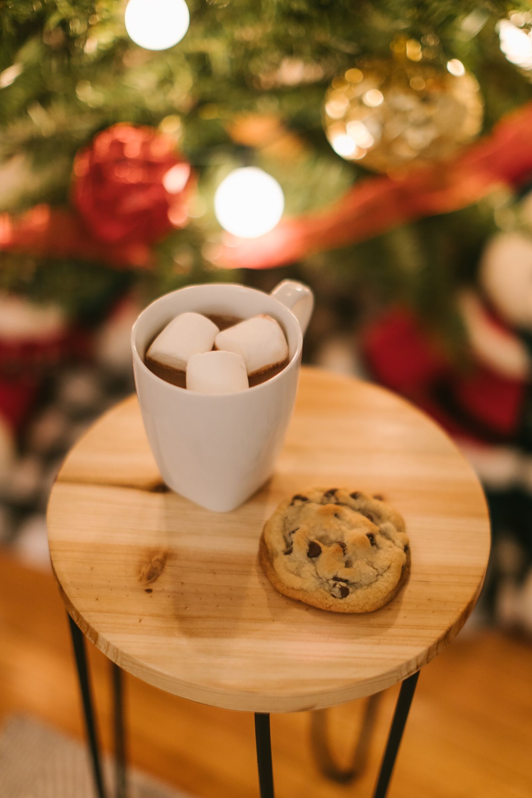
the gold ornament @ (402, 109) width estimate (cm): 11
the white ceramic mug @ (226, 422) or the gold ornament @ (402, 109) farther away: gold ornament
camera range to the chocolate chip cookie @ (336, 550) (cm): 40
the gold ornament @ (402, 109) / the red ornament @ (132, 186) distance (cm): 20
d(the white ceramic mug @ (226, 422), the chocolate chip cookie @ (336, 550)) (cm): 8
